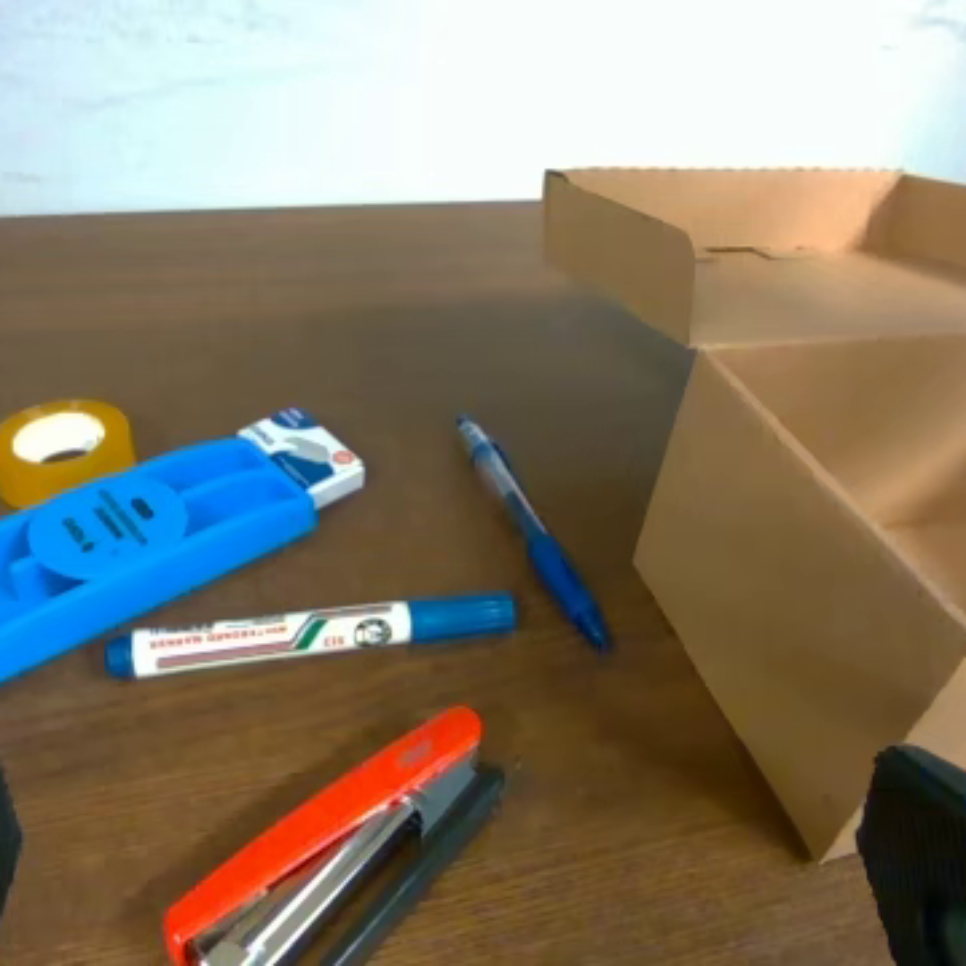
Suppose the blue cap located at <468, 615> was accidentally set down in the blue plastic moulding's spot. To return it, should it go right or left in this view?
1) left 2) right
2
In a copy of this image mirrored left-to-right, is the blue plastic moulding to the right or left of the blue cap located at <468, 615>?
1) right 2) left
1
